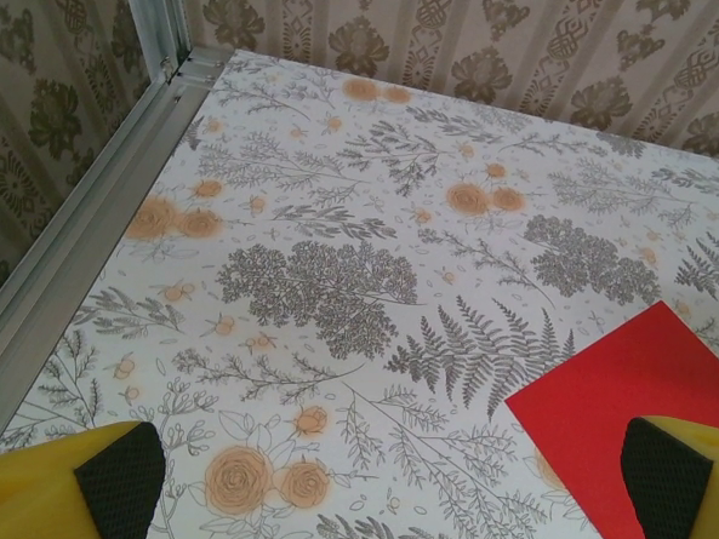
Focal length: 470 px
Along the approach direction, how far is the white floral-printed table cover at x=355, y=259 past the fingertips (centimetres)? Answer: 28.7 cm ahead.
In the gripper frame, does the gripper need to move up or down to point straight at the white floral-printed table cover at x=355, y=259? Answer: The gripper should go down.
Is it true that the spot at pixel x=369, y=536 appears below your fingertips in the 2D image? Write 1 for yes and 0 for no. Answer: 1.
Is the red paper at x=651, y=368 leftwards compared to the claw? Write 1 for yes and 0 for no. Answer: 0
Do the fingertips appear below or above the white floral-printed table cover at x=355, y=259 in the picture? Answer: The fingertips appear below the white floral-printed table cover at x=355, y=259 in the picture.
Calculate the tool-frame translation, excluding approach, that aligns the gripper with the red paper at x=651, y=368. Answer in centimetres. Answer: Move 21.3 cm to the right and 16.6 cm down.
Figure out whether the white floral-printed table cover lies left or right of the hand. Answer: Should be left.
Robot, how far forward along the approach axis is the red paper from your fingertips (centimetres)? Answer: Estimated 23.4 cm.
